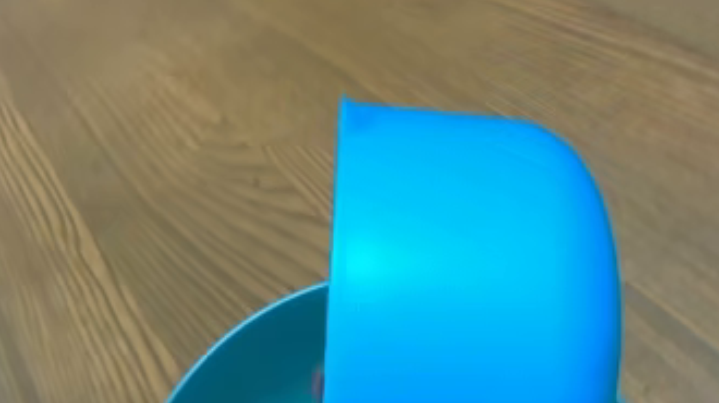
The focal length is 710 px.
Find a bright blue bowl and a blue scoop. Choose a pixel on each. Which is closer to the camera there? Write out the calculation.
Bright blue bowl: pixel (242, 393), depth ≈ 27.7 cm
Blue scoop: pixel (473, 303), depth ≈ 9.7 cm
Compare the depths: 9.7 < 27.7
Closer: blue scoop
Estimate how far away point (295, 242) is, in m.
0.42
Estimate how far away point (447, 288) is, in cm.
9.7
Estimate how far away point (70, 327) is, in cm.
42.4
